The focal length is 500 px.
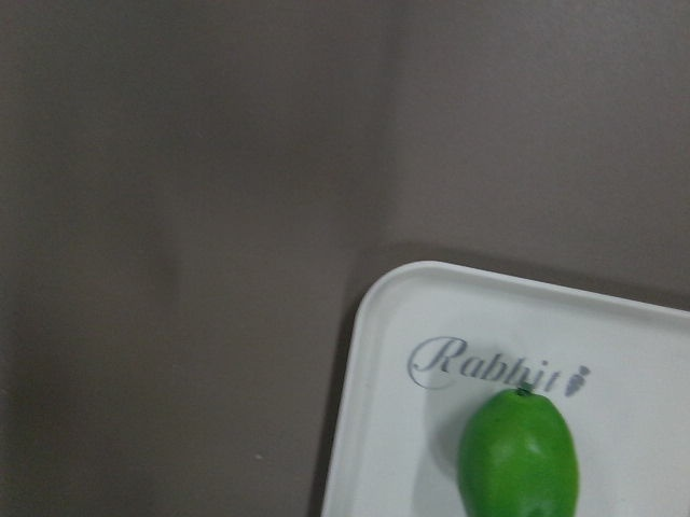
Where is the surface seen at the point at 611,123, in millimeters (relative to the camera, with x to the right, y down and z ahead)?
(127, -66, 238)

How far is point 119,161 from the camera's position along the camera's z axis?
0.241 meters

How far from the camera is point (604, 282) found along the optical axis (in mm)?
246

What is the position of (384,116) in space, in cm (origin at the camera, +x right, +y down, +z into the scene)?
(1.9, -6.9, 23.9)

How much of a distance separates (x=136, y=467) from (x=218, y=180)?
0.153m

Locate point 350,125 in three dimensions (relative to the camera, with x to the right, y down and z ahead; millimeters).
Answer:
(3, -65, 239)

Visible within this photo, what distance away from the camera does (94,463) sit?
256mm

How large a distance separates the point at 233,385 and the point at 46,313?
0.325 feet

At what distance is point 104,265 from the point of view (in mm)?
246

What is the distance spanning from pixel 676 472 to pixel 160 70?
1.061 ft

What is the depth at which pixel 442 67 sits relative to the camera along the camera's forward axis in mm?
236

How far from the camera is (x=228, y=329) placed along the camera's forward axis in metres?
0.249

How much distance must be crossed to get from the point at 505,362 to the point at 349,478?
97 mm

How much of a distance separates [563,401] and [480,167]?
0.124 meters

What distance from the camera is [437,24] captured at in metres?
0.234

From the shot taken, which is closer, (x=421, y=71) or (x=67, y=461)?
(x=421, y=71)

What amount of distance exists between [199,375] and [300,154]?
0.396 ft

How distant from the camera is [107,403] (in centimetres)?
25.3

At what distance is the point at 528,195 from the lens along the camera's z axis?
242 mm
